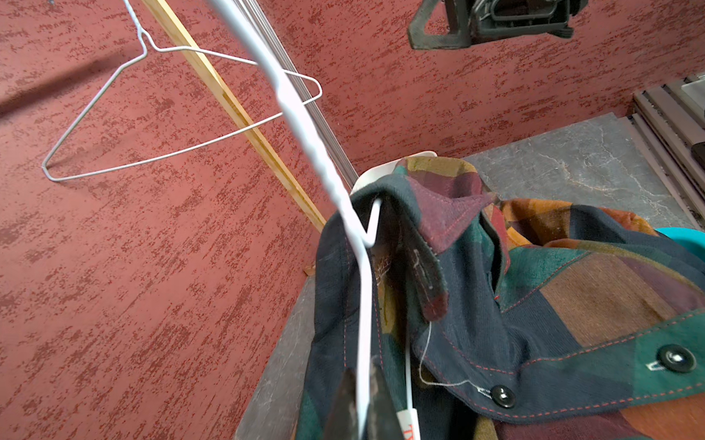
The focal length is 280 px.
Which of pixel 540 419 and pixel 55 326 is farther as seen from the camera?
pixel 55 326

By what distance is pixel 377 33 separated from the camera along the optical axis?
67.0cm

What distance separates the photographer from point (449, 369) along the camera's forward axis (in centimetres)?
15.2

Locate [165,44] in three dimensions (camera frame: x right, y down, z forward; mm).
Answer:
(-351, -308, 539)

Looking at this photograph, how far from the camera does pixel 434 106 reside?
73.8 centimetres

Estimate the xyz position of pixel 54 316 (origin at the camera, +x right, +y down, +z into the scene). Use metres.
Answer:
(-0.380, 0.116, 0.369)

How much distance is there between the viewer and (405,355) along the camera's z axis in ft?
0.517

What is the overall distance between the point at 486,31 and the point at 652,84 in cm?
66.8

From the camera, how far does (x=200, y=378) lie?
19.60 inches

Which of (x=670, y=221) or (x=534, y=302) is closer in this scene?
(x=534, y=302)

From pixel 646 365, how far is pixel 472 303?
8.4cm

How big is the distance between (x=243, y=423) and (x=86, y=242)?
0.383 metres

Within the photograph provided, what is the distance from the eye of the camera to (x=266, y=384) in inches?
21.83

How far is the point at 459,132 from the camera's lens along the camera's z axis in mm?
760

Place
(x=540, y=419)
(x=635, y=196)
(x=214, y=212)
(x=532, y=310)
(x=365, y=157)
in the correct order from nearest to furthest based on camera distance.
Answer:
(x=540, y=419)
(x=532, y=310)
(x=635, y=196)
(x=214, y=212)
(x=365, y=157)

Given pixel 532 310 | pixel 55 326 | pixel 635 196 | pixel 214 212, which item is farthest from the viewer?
pixel 214 212

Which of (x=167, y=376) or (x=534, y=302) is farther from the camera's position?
(x=167, y=376)

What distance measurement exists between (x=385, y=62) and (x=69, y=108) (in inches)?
24.07

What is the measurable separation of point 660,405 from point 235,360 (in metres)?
0.595

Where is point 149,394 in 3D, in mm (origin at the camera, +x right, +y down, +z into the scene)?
(-310, 251, 437)

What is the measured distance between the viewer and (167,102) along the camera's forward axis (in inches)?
20.76

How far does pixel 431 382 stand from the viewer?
15.5cm

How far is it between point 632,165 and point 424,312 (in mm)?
572
